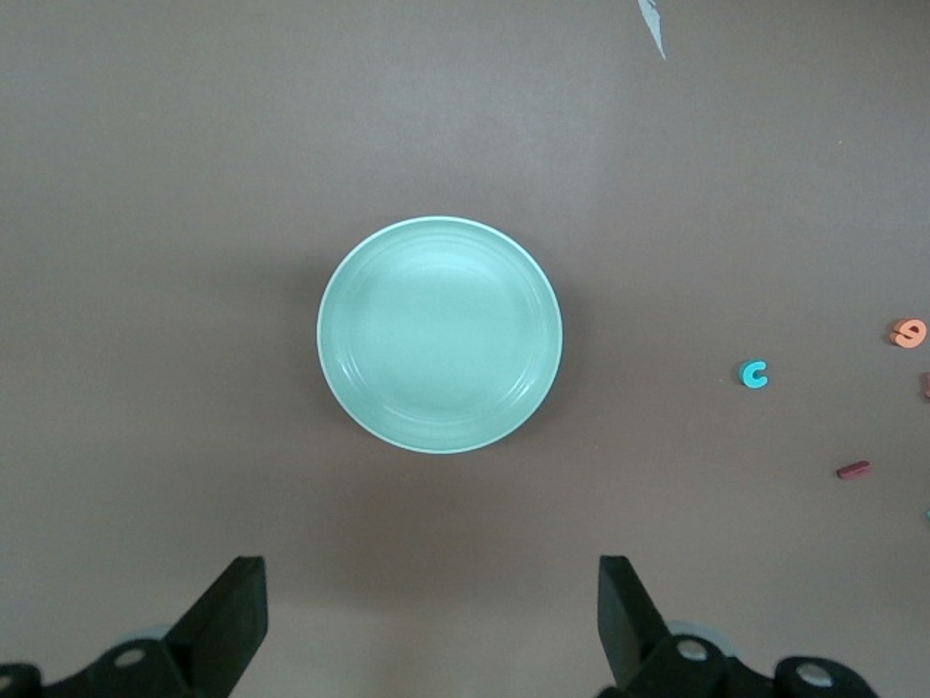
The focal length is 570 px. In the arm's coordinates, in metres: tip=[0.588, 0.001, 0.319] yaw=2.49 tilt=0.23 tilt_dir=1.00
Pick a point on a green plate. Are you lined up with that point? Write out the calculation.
Green plate: at (441, 320)
Spot straight below the gripper: (448, 312)
Offset right in the image ≈ -0.006 m
Offset up in the image ≈ -0.007 m
Image right, in the arm's axes = (cos(yaw), sin(yaw)) = (cos(2.49), sin(2.49)) = (-0.795, 0.606)
Image up, in the arm's axes = (-sin(yaw), cos(yaw)) = (-0.606, -0.795)
Move = offset right × image right + offset up × image up = -0.006 × (-0.795, 0.606) + (-0.007) × (-0.606, -0.795) = (0.009, 0.002) m
New position = tip + move = (0.588, 0.001) + (0.009, 0.002) = (0.597, 0.003) m
Length of the move = √(0.009² + 0.002²) = 0.009 m
Lined up (within 0.02 m)? 0.009 < 0.02, so yes
